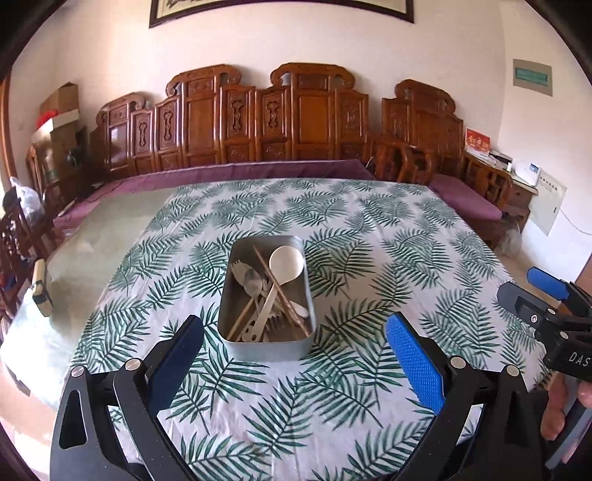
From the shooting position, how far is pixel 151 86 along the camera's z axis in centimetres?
100.5

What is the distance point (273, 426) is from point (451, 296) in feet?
1.23

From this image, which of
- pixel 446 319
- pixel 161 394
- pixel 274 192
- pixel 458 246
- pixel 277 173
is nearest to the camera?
pixel 161 394

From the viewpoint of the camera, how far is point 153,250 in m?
0.45

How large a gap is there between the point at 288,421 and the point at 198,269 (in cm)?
30.9

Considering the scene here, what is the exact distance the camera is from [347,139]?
4.107ft

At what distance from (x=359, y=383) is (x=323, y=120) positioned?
1.36 meters

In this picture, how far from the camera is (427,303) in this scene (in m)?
0.34

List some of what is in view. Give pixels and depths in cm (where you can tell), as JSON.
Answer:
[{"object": "leaf-print tablecloth", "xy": [370, 259], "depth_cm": 43.5}, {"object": "bare grey-green tabletop", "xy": [92, 241]}, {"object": "white ladle", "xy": [286, 263], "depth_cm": 36.4}, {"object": "grey metal tray", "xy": [267, 348], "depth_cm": 24.5}]

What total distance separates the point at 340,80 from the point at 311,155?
543 mm

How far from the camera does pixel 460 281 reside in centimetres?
38.4

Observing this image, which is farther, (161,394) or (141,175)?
(141,175)

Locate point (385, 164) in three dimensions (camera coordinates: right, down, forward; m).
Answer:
(0.444, -0.434, 1.008)

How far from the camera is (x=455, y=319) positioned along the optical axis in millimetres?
313

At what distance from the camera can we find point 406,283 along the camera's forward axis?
382 millimetres

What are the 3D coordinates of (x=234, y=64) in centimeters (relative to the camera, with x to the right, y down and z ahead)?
(-37.8, -116.1, 102.0)

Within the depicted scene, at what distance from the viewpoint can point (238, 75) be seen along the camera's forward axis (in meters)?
1.04

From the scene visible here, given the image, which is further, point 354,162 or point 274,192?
point 354,162
